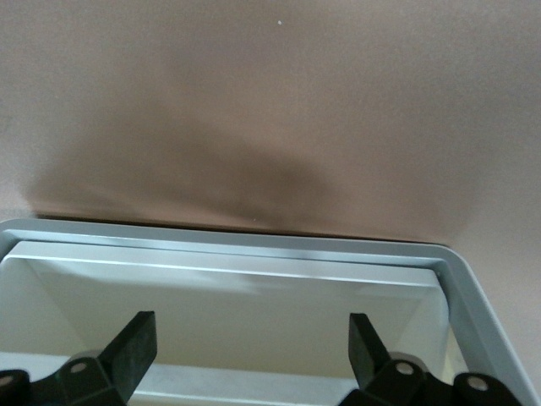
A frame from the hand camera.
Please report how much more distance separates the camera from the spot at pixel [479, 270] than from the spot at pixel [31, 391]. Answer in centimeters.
Approximately 11.2 cm.
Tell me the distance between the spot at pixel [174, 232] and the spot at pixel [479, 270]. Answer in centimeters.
Approximately 19.6 cm.
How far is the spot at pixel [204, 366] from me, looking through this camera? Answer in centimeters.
Approximately 26.8 cm.
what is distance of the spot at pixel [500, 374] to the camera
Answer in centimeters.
Approximately 14.1 cm.
